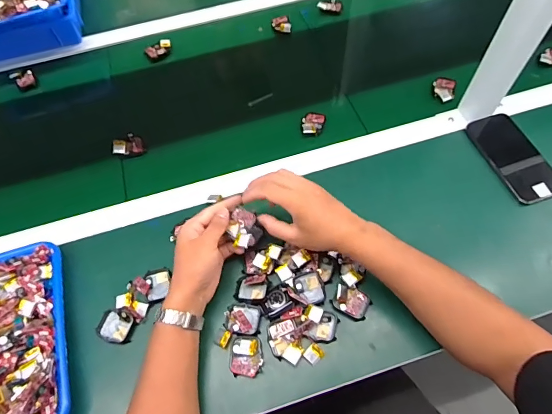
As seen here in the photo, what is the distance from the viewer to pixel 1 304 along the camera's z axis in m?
0.467

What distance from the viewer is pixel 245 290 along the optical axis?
494mm

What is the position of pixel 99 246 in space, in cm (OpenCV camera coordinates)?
(-25.0, 5.6, 52.9)

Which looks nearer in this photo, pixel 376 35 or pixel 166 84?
pixel 376 35

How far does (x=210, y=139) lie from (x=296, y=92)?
71.6 cm

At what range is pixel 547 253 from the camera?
1.658ft

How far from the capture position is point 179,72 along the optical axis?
4.025 feet

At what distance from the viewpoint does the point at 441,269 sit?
0.427m

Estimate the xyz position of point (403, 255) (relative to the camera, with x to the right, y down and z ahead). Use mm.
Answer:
(148, 56, 432)

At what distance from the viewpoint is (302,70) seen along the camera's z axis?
1220 mm

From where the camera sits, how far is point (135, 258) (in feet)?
1.746

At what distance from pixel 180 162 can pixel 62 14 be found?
37.1 centimetres

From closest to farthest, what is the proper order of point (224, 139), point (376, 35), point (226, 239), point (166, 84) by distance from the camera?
1. point (226, 239)
2. point (224, 139)
3. point (376, 35)
4. point (166, 84)

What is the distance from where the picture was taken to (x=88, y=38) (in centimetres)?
78.1

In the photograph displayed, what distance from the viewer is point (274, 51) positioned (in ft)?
3.895

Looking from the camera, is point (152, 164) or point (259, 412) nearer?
point (259, 412)

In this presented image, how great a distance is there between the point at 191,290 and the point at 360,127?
0.387m

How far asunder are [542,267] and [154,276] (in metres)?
0.530

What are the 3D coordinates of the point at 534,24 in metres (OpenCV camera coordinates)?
(0.322, -0.227, 0.464)

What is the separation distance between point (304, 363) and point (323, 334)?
0.042 m

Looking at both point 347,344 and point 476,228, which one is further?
point 476,228

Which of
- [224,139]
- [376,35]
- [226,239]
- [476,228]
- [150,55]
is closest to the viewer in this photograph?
[226,239]

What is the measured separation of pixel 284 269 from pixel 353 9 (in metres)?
0.744
